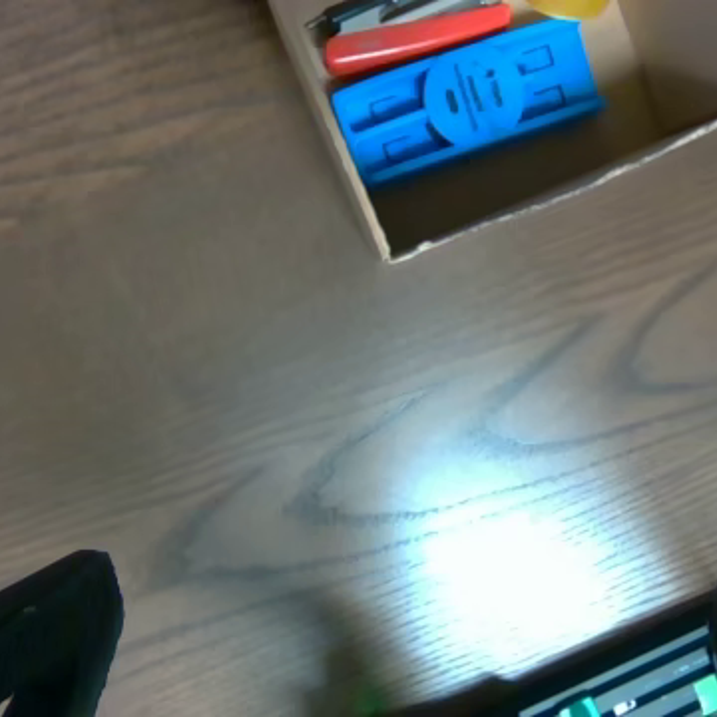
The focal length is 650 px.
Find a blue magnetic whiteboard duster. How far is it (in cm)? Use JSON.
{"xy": [478, 96], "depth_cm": 34.0}
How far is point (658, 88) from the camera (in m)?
0.367
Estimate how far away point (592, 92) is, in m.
0.364
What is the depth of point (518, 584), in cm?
41.0
